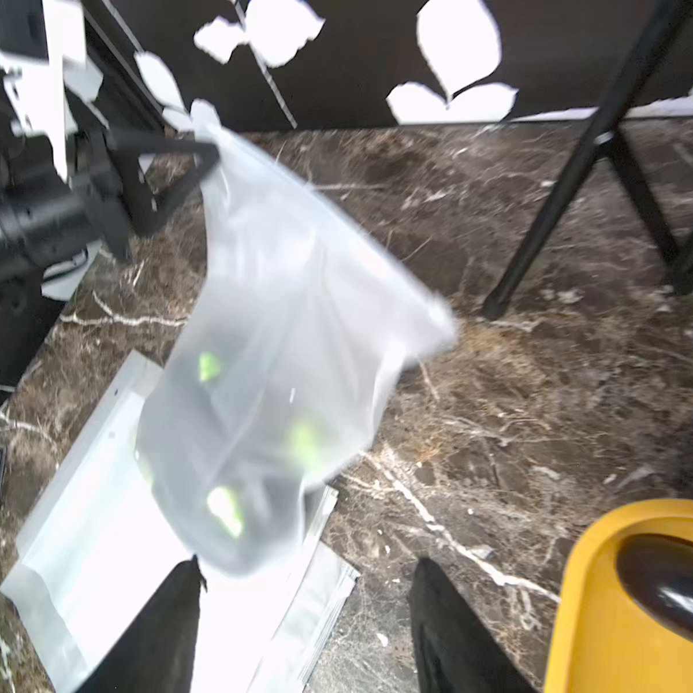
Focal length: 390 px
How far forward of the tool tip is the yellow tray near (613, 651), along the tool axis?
The forward offset of the yellow tray near (613, 651) from the gripper's fingertips along the tool axis is 67 mm.
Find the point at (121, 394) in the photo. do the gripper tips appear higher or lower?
The gripper tips are lower in the photo.
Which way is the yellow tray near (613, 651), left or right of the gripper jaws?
The lateral correction needed for the yellow tray near (613, 651) is to the right.
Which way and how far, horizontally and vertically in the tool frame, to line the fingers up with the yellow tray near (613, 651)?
The in-plane displacement from the gripper axis to the yellow tray near (613, 651) amounts to 180 mm to the right and 152 mm down.
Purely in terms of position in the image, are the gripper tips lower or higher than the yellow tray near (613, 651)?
The gripper tips are higher in the image.
